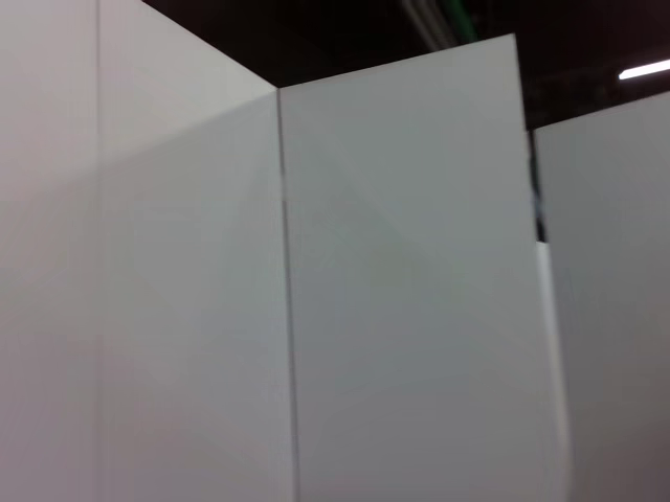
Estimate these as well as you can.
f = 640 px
Measured from the camera, the point at [605, 299] is 1469 mm away.
From the lens, the point at [590, 387] is about 1452 mm away.
The distance between the lens and the point at [108, 89] is 773 mm.
The range from the camera to the point at [559, 48] is 5349 mm.
The vector from the point at [605, 299] to the point at [559, 48] has a length of 4473 mm.
